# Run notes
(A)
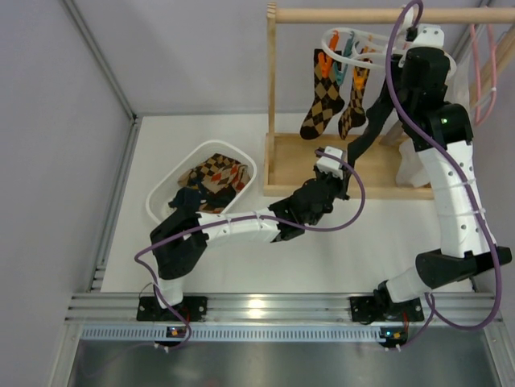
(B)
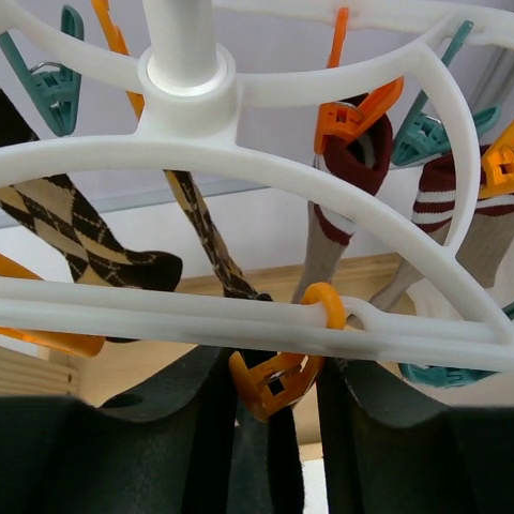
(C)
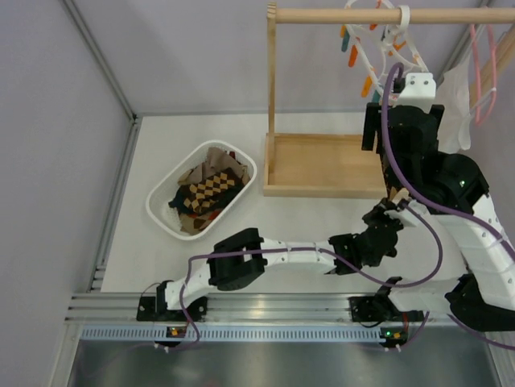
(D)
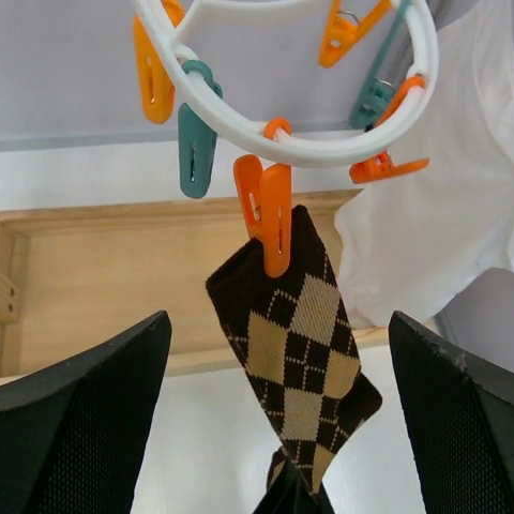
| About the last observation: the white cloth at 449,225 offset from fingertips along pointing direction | 18.6 centimetres. |
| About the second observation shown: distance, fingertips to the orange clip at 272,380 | 3.6 centimetres. |
